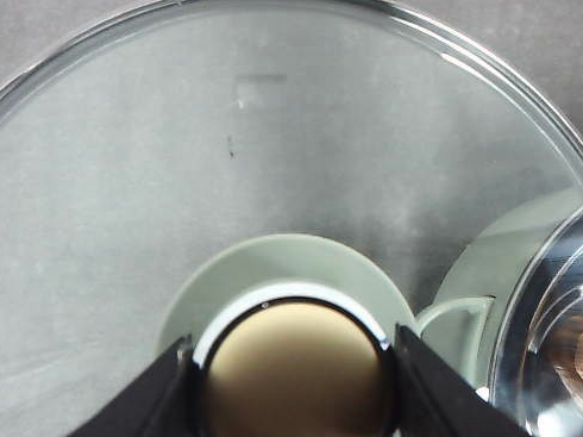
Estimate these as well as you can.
distance camera to point (318,349): 10.7 centimetres.
true distance point (76,218) to point (353,77): 22.4 centimetres.
range point (452,131) to point (462,20): 8.6 centimetres.
point (85,85) range from camera: 40.3 centimetres.
point (462,20) range from camera: 40.3 centimetres.
